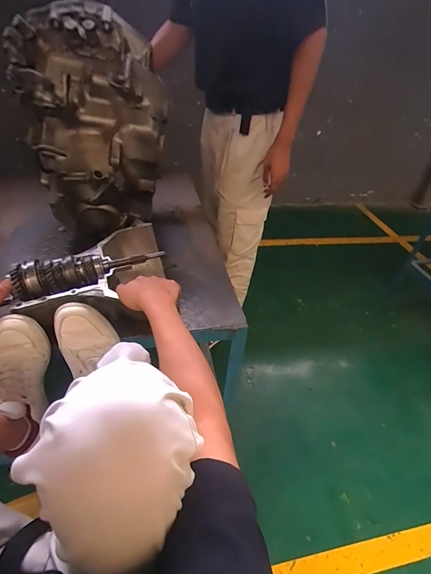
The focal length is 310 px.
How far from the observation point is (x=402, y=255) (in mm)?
1954

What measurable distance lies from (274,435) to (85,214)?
1036 millimetres

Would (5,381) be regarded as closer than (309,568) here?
Yes

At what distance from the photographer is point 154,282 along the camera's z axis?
1.897 ft

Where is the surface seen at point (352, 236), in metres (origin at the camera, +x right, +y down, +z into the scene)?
(1.137, -0.385, 2.614)

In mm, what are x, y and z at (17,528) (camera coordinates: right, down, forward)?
(-263, 322, 383)

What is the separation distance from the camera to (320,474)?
1054 mm

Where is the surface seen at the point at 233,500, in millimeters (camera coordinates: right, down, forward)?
(15, 175, 231)

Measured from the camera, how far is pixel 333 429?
3.923 ft

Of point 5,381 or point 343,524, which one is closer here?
point 5,381

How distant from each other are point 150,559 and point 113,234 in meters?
0.65

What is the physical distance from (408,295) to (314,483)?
4.194ft

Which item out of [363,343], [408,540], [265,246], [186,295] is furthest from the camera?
[265,246]

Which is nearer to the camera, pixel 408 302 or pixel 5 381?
pixel 5 381

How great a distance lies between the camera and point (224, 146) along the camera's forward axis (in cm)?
122.4

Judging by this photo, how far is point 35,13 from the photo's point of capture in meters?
0.84

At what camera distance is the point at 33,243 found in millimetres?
975

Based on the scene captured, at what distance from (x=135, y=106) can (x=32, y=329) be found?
595mm

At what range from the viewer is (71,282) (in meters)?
0.63

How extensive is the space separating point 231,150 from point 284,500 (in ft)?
4.04

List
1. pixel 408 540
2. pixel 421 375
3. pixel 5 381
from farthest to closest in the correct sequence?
1. pixel 421 375
2. pixel 408 540
3. pixel 5 381

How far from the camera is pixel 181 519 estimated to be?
21.7 centimetres

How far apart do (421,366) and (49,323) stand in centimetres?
167.5
